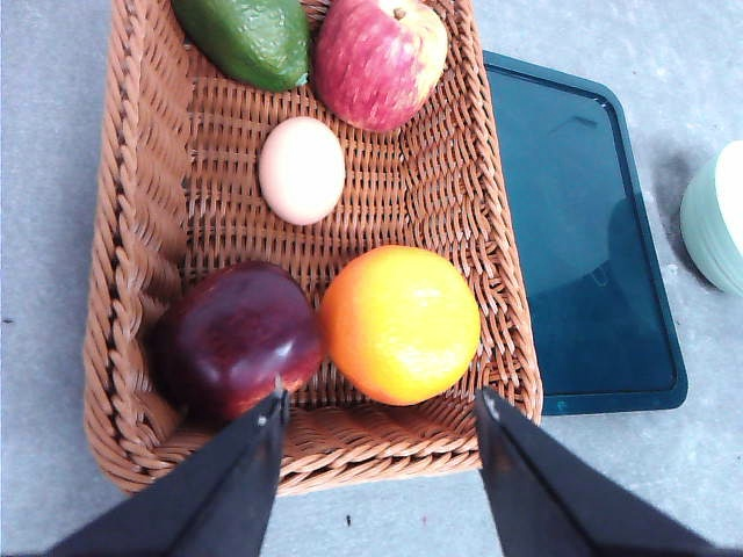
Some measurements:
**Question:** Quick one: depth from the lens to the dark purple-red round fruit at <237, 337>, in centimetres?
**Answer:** About 20.1 cm from the camera.

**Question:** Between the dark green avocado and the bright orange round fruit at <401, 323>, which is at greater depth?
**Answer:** The dark green avocado is further away.

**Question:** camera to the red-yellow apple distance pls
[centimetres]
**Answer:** The camera is 27.2 cm from the red-yellow apple.

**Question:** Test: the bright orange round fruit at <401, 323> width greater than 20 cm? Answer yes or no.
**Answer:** No

